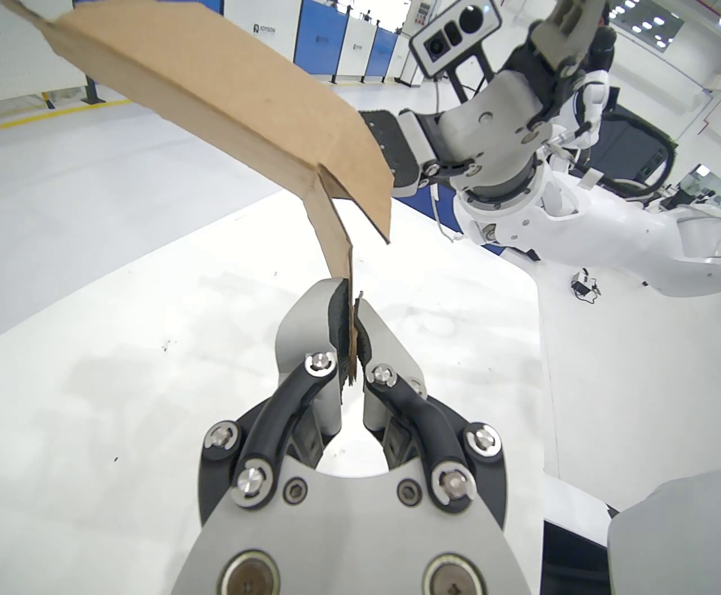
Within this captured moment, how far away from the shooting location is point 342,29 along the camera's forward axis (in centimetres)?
393.3

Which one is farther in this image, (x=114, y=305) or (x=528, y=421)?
(x=528, y=421)

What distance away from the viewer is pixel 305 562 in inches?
1.86

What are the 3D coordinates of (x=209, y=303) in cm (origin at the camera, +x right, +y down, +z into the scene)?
(-18.3, -0.1, 34.6)

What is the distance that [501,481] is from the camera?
0.063 metres

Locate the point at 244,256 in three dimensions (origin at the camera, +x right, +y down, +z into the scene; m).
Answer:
(-0.166, -0.076, 0.421)

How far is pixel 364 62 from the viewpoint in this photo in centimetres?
470.8

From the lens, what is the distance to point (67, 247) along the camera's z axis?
110.3 cm

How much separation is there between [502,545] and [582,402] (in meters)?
2.009

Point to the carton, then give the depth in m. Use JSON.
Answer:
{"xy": [225, 108], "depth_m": 0.089}

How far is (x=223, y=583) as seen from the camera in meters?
0.044

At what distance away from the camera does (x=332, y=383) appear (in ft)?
0.279

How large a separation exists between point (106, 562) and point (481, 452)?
283 mm

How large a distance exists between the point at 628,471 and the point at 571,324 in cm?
102.3

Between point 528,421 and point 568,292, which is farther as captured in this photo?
point 568,292

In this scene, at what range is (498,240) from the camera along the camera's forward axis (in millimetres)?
303

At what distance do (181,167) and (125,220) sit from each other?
65.5 centimetres

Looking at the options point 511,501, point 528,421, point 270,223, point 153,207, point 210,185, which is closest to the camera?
point 511,501
